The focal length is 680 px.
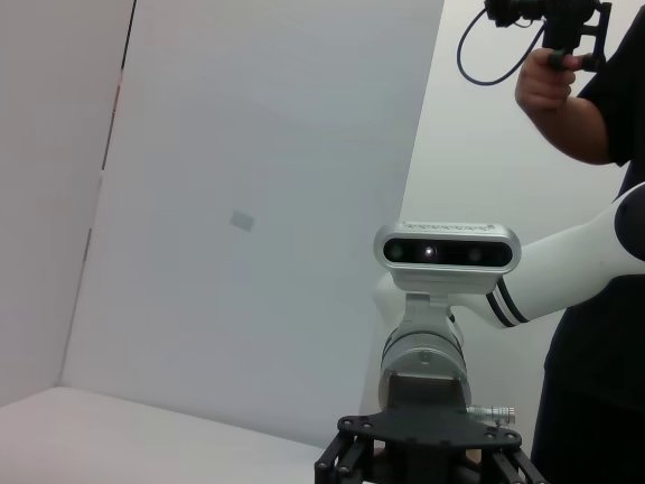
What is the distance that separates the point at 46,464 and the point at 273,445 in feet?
0.909

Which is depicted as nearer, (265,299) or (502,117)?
(265,299)

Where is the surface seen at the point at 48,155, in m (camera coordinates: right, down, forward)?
(-0.306, -0.097, 0.766)

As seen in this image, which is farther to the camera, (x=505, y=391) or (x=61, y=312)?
(x=505, y=391)

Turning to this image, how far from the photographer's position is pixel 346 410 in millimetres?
861

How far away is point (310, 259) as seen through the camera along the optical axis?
0.865 metres

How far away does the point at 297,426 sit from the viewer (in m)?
0.868

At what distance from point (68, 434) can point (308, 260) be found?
1.114 ft

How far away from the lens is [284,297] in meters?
0.870

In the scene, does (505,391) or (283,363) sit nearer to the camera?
(283,363)

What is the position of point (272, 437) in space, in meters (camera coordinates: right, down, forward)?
(-0.063, 0.247, 0.860)

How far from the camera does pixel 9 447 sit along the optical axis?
665mm

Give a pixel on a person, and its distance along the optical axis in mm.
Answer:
[608,109], 921 mm

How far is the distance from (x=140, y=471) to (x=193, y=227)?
1.064 feet

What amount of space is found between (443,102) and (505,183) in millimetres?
249

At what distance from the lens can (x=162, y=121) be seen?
88.7 cm

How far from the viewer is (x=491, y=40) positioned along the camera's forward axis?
1.701 meters

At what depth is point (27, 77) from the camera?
27.48 inches
